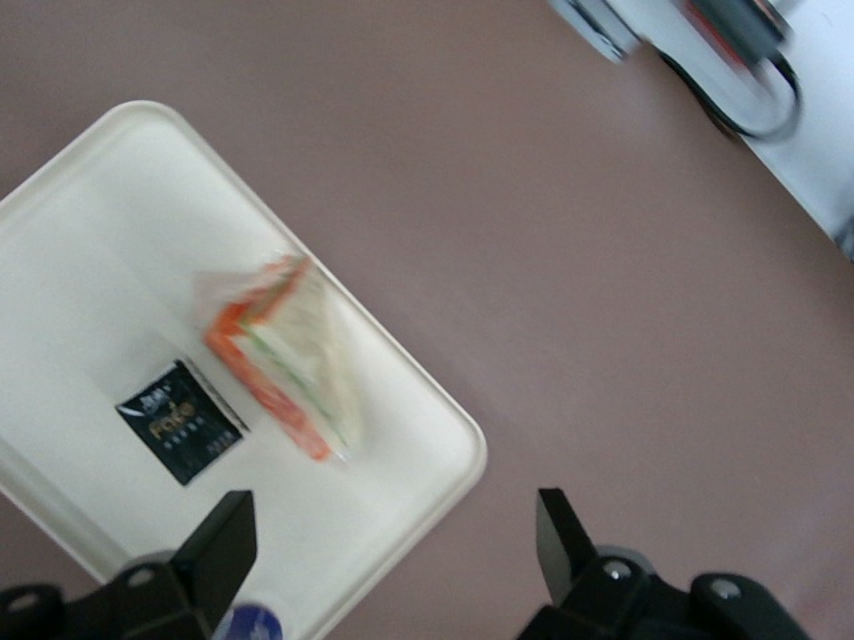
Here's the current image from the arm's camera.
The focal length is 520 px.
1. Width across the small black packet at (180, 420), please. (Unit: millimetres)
around 69 mm
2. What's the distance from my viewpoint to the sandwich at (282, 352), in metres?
around 0.298 m
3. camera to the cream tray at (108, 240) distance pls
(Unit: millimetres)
around 373 mm
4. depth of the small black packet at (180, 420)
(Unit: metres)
around 0.349 m
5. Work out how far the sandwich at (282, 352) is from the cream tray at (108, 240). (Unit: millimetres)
around 185 mm
